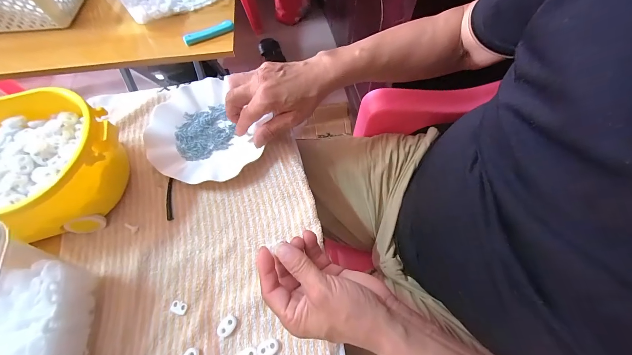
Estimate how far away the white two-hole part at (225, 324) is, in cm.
29.5
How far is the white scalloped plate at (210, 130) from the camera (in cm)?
40.7
